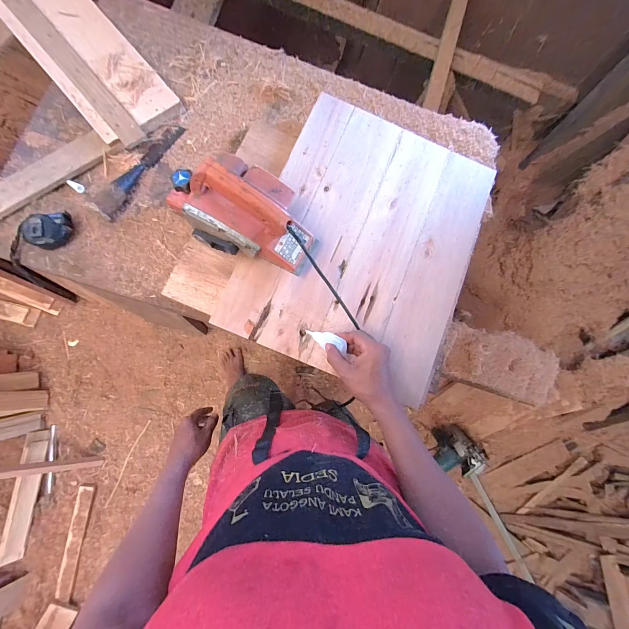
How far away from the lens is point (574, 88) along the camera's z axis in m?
1.157

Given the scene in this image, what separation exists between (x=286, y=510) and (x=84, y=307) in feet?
5.172

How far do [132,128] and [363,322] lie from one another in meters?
0.582

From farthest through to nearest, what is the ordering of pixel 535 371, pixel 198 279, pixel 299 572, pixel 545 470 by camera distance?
1. pixel 545 470
2. pixel 535 371
3. pixel 198 279
4. pixel 299 572

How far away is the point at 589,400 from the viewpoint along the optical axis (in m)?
1.282

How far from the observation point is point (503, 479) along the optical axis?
156.7 cm

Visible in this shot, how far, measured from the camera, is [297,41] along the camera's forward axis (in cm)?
128.5

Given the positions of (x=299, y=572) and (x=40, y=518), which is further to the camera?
(x=40, y=518)

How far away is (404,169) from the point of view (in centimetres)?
61.9

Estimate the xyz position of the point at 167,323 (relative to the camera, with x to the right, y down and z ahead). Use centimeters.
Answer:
(-72.2, 4.2, 148.0)

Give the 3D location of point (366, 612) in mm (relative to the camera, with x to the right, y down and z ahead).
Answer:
(31, 179, 181)

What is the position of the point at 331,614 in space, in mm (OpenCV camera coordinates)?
(10, 178, 179)

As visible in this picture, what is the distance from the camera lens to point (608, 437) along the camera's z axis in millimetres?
1469

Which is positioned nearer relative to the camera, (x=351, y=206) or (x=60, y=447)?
(x=351, y=206)

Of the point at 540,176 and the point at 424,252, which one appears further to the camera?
the point at 540,176

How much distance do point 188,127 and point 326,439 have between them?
0.666 meters

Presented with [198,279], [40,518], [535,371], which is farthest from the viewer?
[40,518]

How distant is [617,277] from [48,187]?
168.3 cm

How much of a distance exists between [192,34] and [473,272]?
3.924 ft

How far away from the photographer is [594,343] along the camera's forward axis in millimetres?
1213

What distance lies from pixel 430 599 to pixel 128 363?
1548 millimetres

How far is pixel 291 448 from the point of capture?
409mm

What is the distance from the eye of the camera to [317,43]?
4.217 ft
